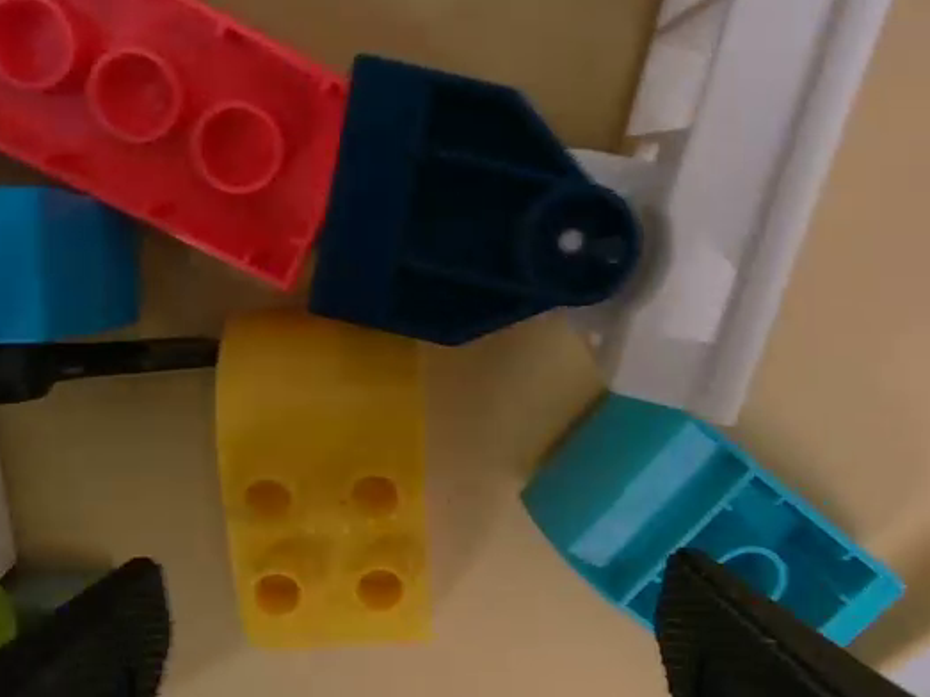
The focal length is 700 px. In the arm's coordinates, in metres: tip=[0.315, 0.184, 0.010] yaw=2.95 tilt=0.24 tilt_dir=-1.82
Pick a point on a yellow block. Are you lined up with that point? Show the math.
Yellow block: at (328, 493)
Spot straight below the gripper: (413, 536)
Gap right in the picture ~ -0.014 m
Gap up in the picture ~ 0.008 m
Picture right, in the arm's axes = (cos(yaw), sin(yaw)) = (cos(2.95), sin(2.95)) = (-0.982, 0.190)
Picture up, in the arm's axes = (-sin(yaw), cos(yaw)) = (-0.190, -0.982)
Move = gap right * picture right + gap up * picture up = -0.014 * (-0.982, 0.190) + 0.008 * (-0.190, -0.982) = (0.012, -0.011) m
Goal = tip + move = (0.315, 0.184) + (0.012, -0.011) = (0.327, 0.173) m
Length of the move = sqrt(0.012**2 + (-0.011)**2) = 0.016 m
Lined up (within 0.02 m)? 0.016 < 0.02, so yes
